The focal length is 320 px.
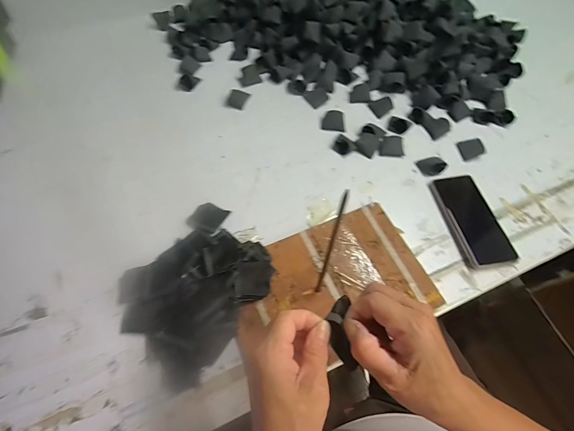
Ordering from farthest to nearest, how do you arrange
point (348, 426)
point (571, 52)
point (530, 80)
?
point (530, 80) → point (571, 52) → point (348, 426)

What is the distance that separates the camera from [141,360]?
39.8 cm

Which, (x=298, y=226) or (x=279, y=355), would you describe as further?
(x=298, y=226)

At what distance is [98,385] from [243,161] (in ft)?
1.24

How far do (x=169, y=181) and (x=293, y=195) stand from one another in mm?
207

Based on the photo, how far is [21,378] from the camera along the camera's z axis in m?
0.38

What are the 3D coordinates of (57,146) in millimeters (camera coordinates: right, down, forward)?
(-397, -120, 554)

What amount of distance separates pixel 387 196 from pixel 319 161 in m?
0.13

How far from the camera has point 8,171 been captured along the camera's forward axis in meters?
0.53

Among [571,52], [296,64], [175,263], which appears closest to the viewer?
[175,263]

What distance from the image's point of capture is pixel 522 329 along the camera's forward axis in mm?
847

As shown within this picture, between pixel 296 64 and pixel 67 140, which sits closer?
pixel 67 140

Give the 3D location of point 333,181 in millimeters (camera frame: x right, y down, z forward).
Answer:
(79, -58, 548)

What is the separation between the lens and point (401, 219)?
1.687ft

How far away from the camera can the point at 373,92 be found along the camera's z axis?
664 mm

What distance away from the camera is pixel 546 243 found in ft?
1.64

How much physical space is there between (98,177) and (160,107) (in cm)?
17.9

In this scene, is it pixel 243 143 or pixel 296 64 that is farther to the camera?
pixel 296 64

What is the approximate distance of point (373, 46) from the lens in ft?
2.24

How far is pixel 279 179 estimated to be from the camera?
1.786 ft

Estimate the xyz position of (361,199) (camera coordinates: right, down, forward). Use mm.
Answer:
(123, -27, 530)

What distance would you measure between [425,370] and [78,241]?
0.48 m

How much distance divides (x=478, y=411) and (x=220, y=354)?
277mm
